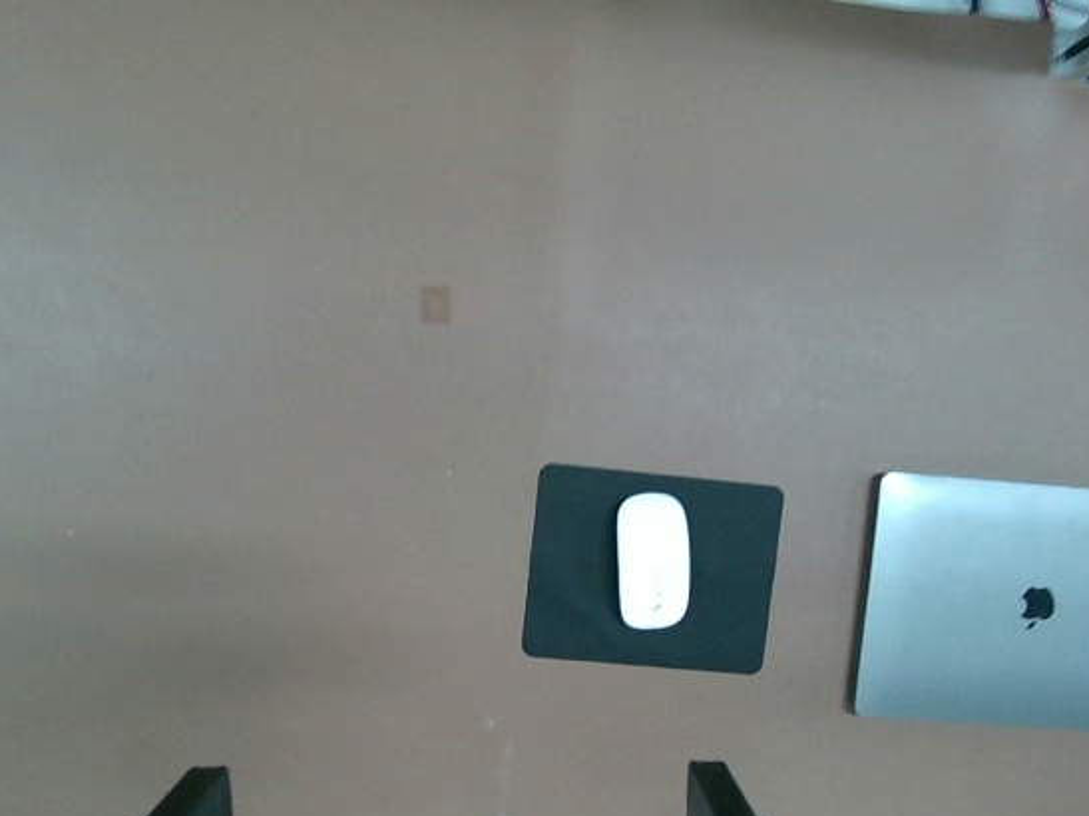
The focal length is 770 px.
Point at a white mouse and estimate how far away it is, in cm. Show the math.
Location: (653, 548)
Edges: (653, 492), (653, 627)
Span in the image = 627 - 492 = 135 px
True span ~ 11.4 cm
Distance from the camera = focal length * true span / span in the image = 770 * 11.4 / 135 = 65.0 cm
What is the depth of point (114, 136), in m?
0.592
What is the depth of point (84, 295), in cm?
60.3
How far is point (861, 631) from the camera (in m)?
0.664
